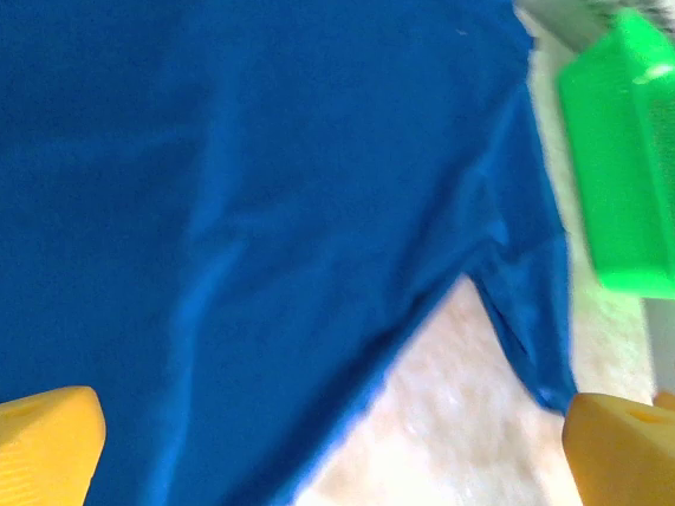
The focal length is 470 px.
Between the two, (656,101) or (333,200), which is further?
(656,101)

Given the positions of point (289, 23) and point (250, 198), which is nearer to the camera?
point (250, 198)

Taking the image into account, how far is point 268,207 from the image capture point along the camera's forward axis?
293 millimetres

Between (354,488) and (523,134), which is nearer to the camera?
(354,488)

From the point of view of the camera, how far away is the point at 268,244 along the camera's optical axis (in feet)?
0.949

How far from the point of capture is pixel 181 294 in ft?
0.824

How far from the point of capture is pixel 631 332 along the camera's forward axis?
609mm

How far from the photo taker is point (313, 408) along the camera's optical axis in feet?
0.946

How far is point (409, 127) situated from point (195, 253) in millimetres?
216

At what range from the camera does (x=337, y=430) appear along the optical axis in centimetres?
29.6

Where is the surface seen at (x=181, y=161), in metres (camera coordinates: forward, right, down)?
(0.262, -0.089, -0.052)

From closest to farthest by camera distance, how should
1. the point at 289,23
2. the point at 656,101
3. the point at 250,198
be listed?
the point at 250,198 < the point at 289,23 < the point at 656,101

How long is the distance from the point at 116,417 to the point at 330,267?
0.505ft

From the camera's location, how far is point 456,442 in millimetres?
371

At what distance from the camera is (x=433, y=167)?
1.303ft

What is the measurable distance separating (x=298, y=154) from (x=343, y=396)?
0.163 meters

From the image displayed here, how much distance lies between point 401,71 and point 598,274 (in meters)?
0.374

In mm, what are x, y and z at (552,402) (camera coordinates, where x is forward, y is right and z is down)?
(456, 209, 145)

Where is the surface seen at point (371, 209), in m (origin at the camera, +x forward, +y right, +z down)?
(0.347, 0.025, -0.032)

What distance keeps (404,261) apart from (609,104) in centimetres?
38.1

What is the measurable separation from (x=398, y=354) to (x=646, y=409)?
260mm

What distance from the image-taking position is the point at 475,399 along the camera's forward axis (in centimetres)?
39.3

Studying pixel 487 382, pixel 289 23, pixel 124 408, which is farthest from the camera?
pixel 487 382
